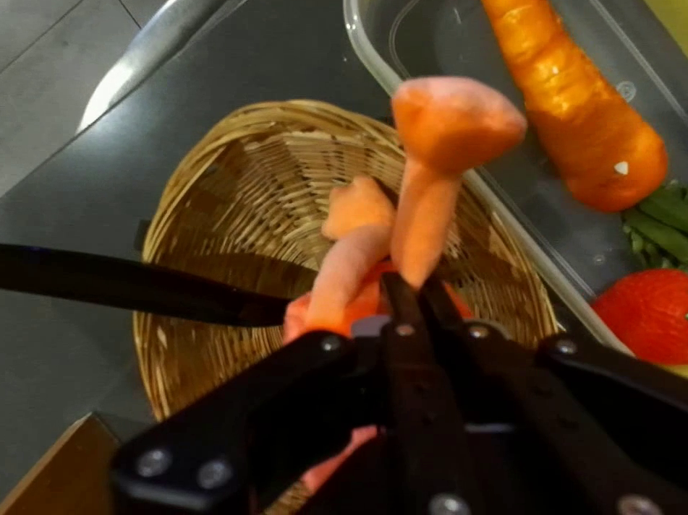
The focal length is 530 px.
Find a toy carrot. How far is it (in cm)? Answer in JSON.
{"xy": [577, 132], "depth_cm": 21.5}
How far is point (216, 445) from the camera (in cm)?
8.9
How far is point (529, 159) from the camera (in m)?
0.252
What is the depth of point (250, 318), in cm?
23.5
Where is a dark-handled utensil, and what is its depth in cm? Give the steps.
Position in the image: (107, 279)
Endpoints: (108, 306), (116, 258)
Size in pixels = √((116 - 108)² + (306 - 258)²) = 49 px
True size ≈ 1.9 cm
Depth = focal length × true size / size in pixels = 530 × 1.9 / 49 = 20.6 cm
